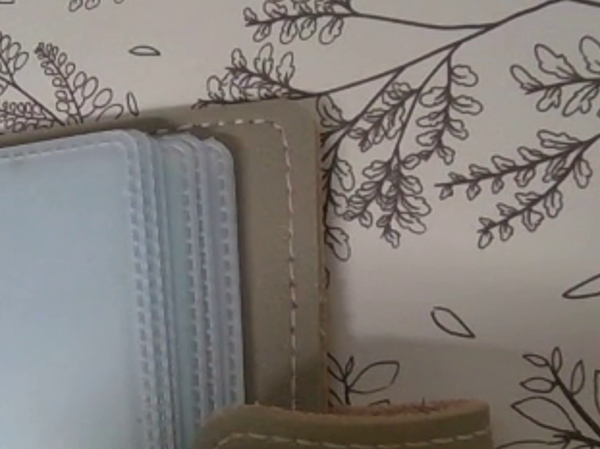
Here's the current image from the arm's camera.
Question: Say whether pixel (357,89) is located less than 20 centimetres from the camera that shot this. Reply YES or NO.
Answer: YES

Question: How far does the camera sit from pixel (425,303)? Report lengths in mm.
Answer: roughly 96 millimetres

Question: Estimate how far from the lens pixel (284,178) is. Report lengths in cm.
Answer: roughly 10.0 centimetres

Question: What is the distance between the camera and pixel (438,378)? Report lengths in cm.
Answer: roughly 9.4 centimetres

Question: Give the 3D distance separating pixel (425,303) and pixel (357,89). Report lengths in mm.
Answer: roughly 30 millimetres

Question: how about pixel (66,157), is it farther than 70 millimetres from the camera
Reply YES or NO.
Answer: YES

